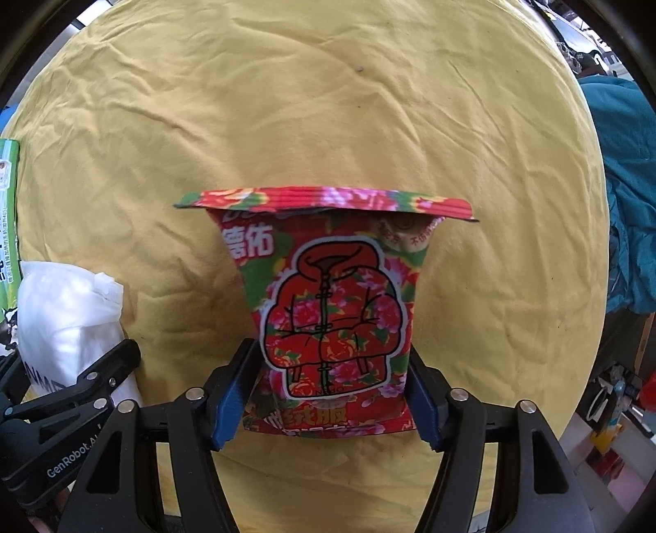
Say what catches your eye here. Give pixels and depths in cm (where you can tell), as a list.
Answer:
- red packet (328, 312): 8.9 cm
- teal fabric (628, 212)

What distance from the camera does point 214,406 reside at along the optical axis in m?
0.069

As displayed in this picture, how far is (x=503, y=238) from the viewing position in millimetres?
109

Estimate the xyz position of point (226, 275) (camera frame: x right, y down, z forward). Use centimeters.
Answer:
(-4.8, -0.2, 11.5)

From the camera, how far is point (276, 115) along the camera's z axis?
4.02 inches

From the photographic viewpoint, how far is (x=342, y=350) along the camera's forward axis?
0.094m

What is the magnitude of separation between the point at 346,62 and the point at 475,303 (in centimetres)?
14.5

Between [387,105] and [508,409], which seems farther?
[387,105]

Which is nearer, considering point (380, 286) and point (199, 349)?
point (380, 286)

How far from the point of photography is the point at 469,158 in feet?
0.341

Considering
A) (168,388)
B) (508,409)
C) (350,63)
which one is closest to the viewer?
(508,409)

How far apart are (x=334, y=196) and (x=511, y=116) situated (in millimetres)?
138

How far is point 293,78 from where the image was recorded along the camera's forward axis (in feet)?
0.324

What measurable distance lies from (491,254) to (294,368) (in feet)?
0.361

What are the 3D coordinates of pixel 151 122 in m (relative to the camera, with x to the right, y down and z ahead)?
(-0.106, -0.096, 0.104)

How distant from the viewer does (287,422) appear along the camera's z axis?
106 millimetres

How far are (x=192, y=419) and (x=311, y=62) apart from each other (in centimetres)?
16.6

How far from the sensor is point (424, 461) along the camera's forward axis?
0.423ft
